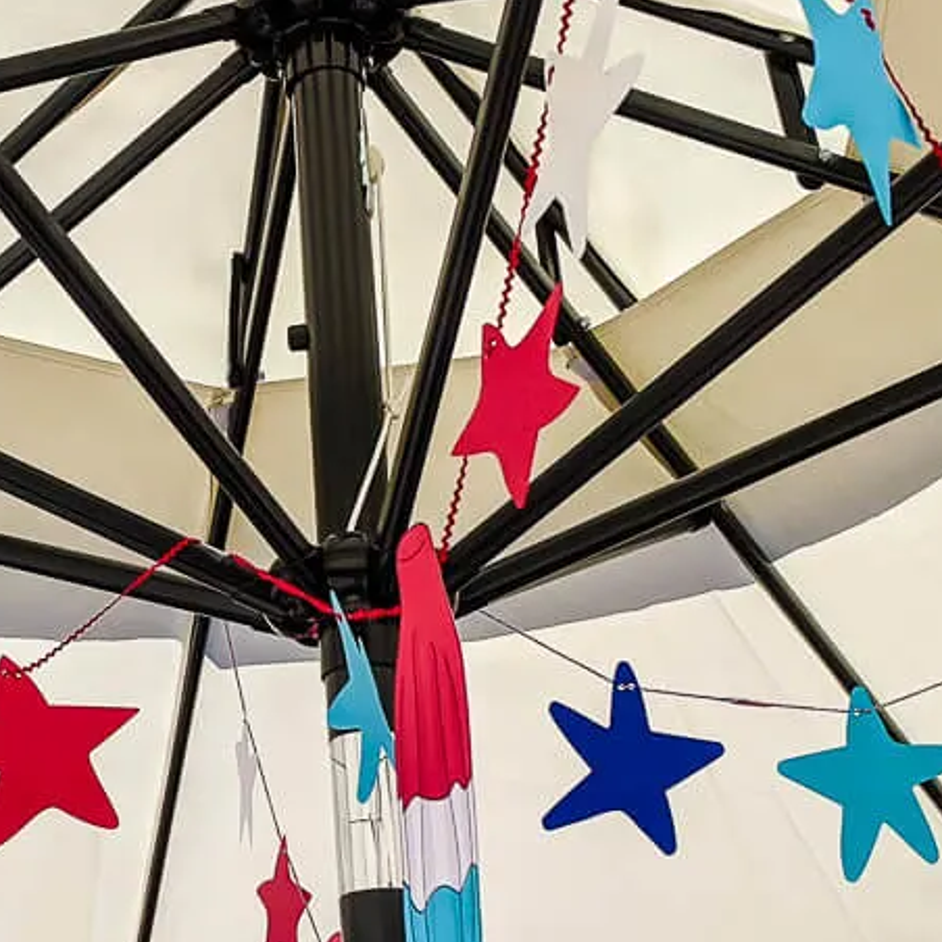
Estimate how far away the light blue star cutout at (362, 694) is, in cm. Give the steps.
Edges: (333, 602), (386, 771)
Actual size ~ 15.7 cm
Size in pixels = sqrt((386 - 333)**2 + (771 - 602)**2) = 177 px
Focal length ~ 1840 px
Distance from the camera = focal length * actual size / size in pixels = 1840 * 15.7 / 177 = 163.2 cm
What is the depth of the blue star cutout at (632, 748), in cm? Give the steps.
Edges: (621, 663), (674, 854)
Actual size ~ 21.4 cm
Size in pixels = sqrt((674 - 621)**2 + (854 - 663)**2) = 198 px
Distance from the camera = focal length * actual size / size in pixels = 1840 * 21.4 / 198 = 198.9 cm
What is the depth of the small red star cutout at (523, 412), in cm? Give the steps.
Edges: (559, 290), (508, 495)
Actual size ~ 16.6 cm
Size in pixels = sqrt((559 - 508)**2 + (495 - 290)**2) = 211 px
Distance from the camera = focal length * actual size / size in pixels = 1840 * 16.6 / 211 = 144.8 cm
